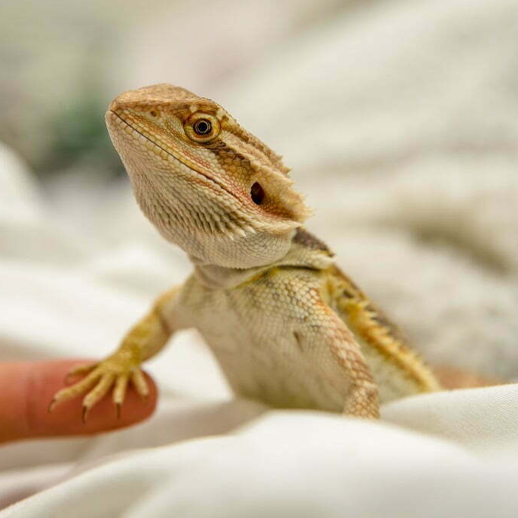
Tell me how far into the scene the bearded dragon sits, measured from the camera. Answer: 17.4 cm
